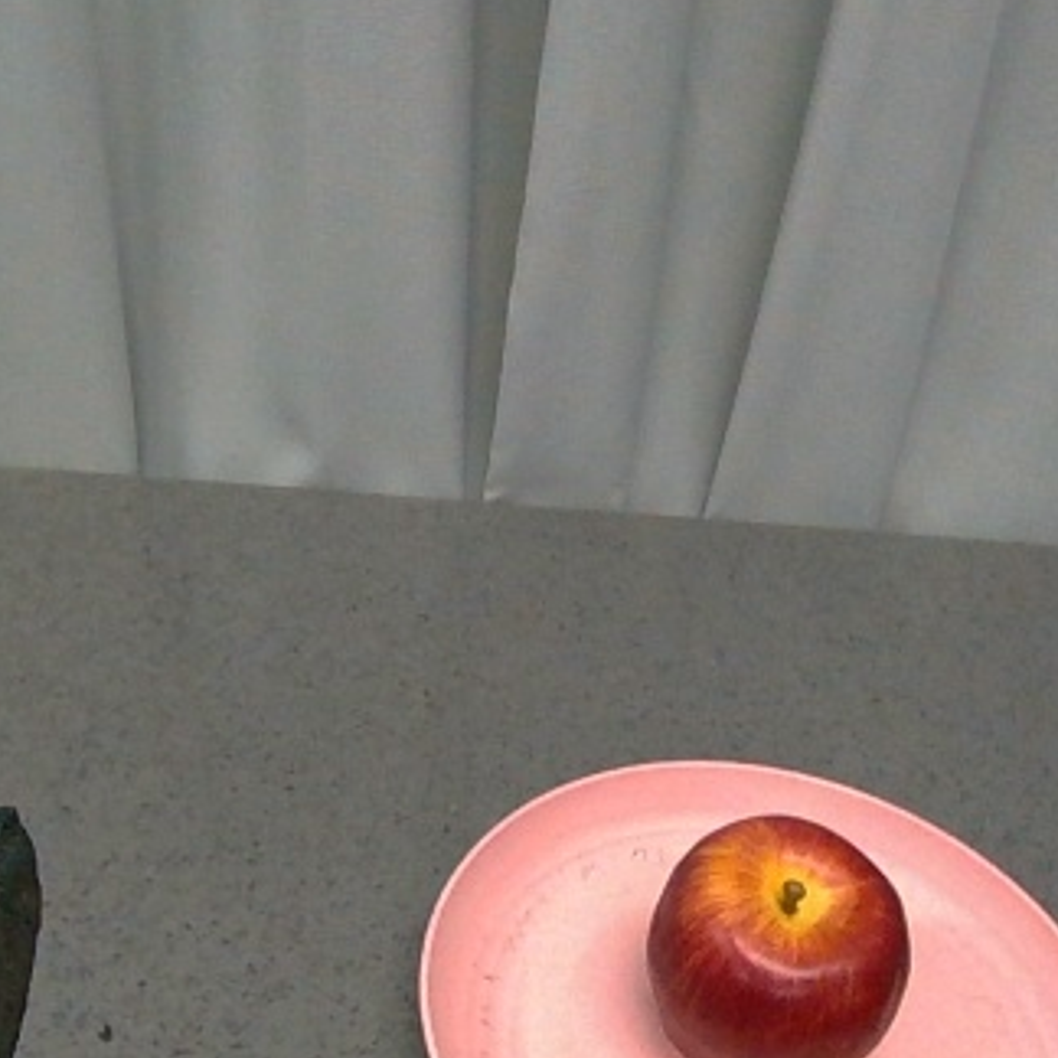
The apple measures 3 inches across.
